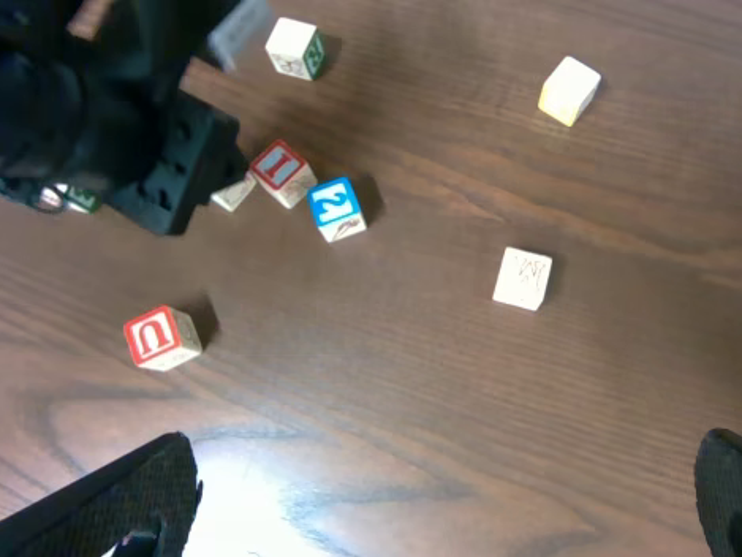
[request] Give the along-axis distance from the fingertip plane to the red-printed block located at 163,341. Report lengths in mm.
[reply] Approx. 202 millimeters
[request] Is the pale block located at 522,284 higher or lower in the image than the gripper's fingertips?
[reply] Higher
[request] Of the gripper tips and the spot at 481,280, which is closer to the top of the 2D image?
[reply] The spot at 481,280
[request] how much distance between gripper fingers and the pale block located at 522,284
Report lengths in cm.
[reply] Approx. 23.8 centimeters
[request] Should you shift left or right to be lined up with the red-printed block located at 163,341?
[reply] Left
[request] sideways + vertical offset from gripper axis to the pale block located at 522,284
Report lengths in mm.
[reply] Right: 52 millimeters and down: 64 millimeters
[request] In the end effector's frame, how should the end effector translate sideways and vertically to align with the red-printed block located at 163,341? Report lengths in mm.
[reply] Left: 173 millimeters and down: 95 millimeters
